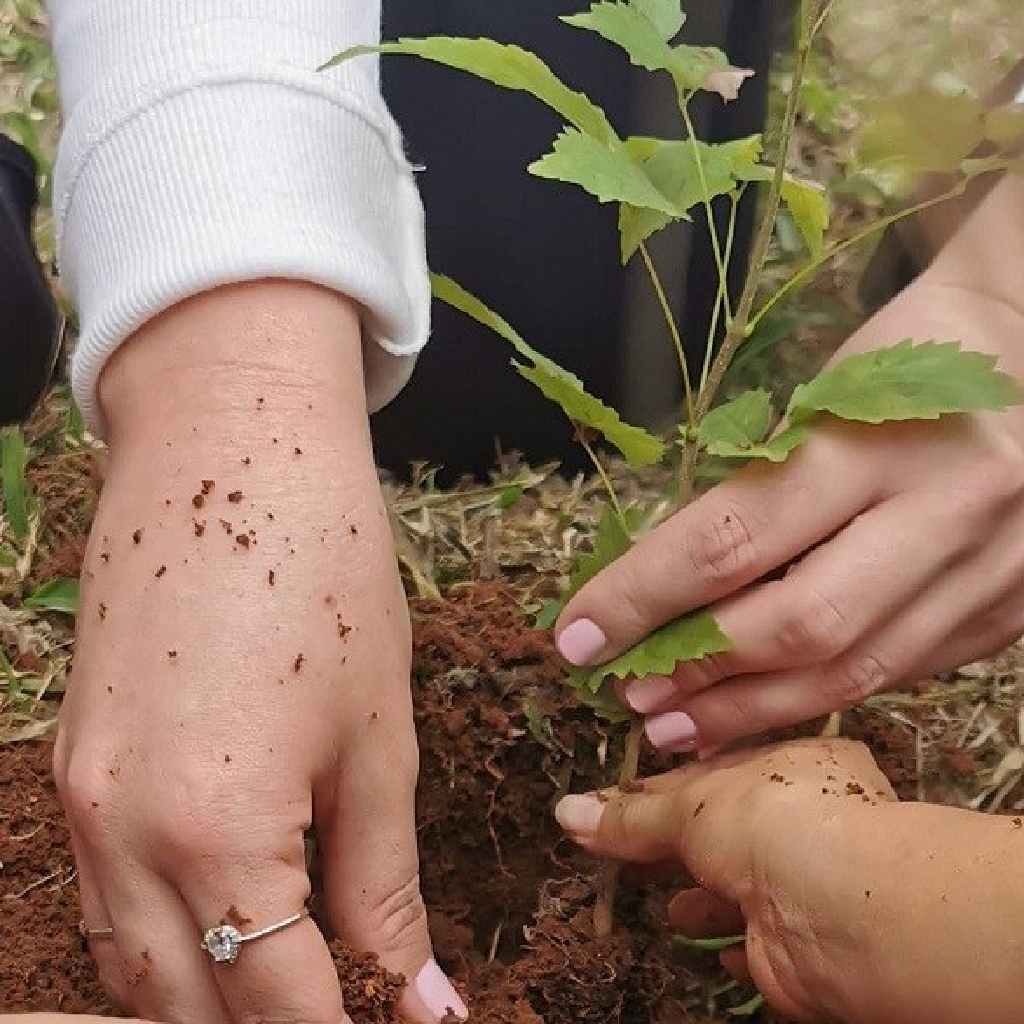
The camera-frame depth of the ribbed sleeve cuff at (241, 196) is 468 mm.
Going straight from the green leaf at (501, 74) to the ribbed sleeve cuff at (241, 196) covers 114 mm.
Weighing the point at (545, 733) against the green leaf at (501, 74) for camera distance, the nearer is the green leaf at (501, 74).
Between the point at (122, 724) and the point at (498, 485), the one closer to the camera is the point at (122, 724).
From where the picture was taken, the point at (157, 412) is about 462 mm away.
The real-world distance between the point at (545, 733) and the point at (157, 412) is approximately 131 mm.
